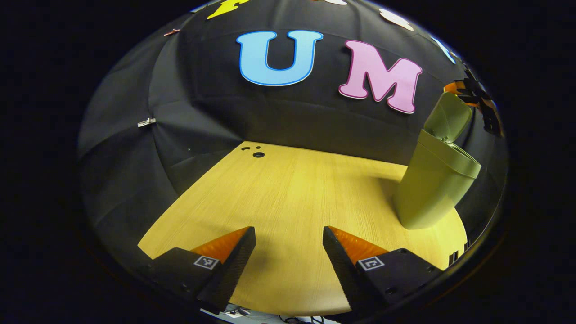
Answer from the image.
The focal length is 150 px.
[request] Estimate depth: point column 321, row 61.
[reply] Somewhere near 39.3 cm.
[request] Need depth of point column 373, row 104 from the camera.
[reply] Maybe 45.2 cm.
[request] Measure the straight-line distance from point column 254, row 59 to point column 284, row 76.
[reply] It comes to 15.2 cm.
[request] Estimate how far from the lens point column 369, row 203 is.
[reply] I'd estimate 41.1 cm.
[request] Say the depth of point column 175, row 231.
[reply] Its depth is about 24.3 cm.
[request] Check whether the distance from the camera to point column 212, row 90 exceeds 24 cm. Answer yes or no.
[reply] yes
